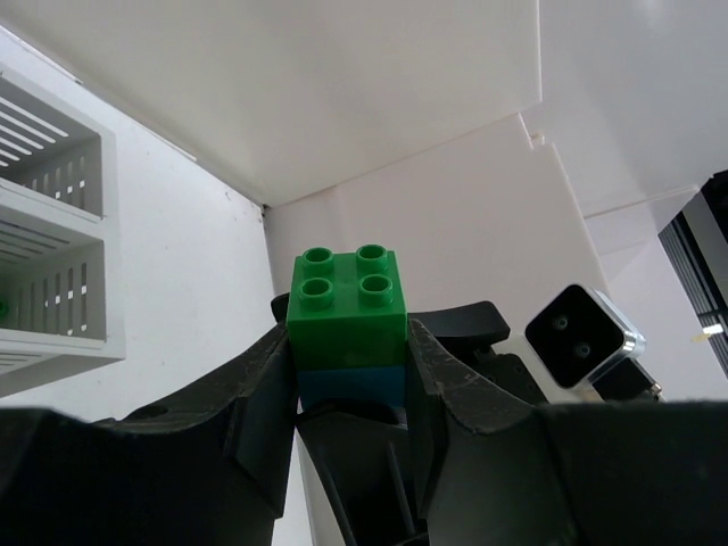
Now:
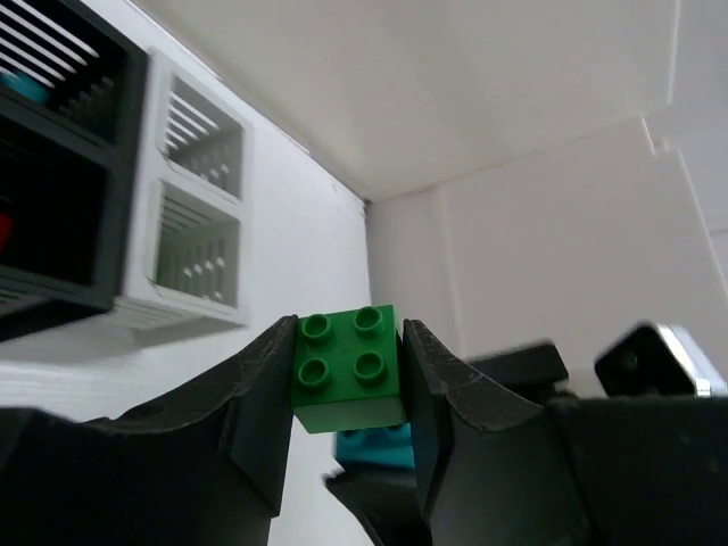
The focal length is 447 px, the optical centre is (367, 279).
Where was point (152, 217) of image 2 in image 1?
out of view
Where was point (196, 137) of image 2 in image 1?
[38, 146]
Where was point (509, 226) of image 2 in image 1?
[408, 224]
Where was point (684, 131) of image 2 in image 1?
[556, 125]
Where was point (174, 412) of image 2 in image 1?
on the gripper
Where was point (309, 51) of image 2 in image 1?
[181, 51]
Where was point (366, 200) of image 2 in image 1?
[264, 206]
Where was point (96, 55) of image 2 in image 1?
out of view
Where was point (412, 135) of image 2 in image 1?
[303, 137]
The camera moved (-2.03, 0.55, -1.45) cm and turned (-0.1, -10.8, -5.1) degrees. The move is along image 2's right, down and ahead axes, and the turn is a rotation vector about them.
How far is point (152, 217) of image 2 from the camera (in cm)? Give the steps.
Match in image 1: out of view, so can't triangulate
Depth by eye ≈ 28.4 cm
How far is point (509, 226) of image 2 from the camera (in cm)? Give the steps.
Match in image 1: (408, 224)
Lens distortion: small
Corrected for the turn = (408, 224) rotated by (0.1, 10.8, 5.1) degrees = (500, 229)
Shift in x = 500 − 509 = -9 px, too small to triangulate
Depth by eye ≈ 81.9 cm
